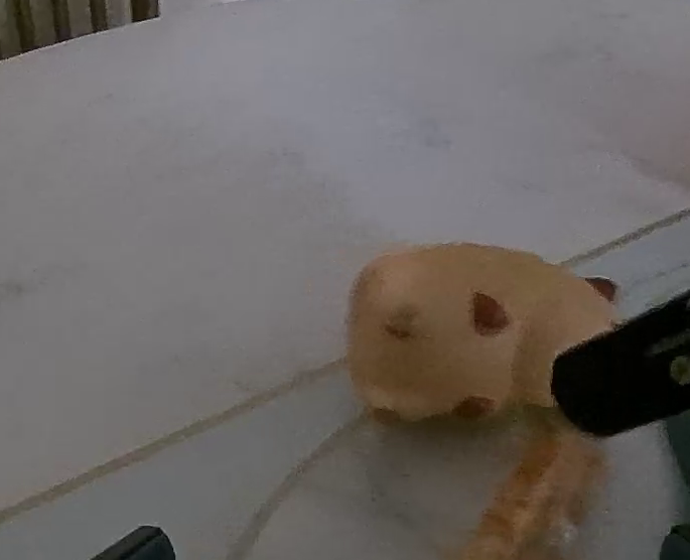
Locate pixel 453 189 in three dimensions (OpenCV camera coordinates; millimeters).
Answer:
(44, -37, 303)

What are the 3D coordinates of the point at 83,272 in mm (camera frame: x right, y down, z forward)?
(-94, -4, 260)

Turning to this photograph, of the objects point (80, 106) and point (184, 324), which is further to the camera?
point (80, 106)

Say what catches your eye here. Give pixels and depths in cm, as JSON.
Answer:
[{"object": "crinkled orange snack wrapper", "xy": [527, 507], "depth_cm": 17.3}]

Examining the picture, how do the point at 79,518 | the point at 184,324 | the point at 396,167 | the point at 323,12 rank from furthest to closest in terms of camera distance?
1. the point at 323,12
2. the point at 396,167
3. the point at 184,324
4. the point at 79,518

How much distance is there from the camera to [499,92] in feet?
1.219

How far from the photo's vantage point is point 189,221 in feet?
0.929

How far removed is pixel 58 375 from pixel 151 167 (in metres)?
0.116

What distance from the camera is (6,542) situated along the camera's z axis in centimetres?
17.9

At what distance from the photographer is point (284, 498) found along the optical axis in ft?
0.635

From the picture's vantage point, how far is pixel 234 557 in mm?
179

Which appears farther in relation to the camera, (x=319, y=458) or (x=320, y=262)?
(x=320, y=262)

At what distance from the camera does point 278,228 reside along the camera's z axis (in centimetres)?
28.1

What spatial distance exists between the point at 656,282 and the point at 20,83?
0.334m

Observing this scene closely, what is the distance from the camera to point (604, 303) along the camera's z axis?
202 millimetres

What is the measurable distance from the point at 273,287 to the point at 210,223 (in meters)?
0.045

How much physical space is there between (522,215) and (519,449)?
0.382 feet

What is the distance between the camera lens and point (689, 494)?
0.192 metres
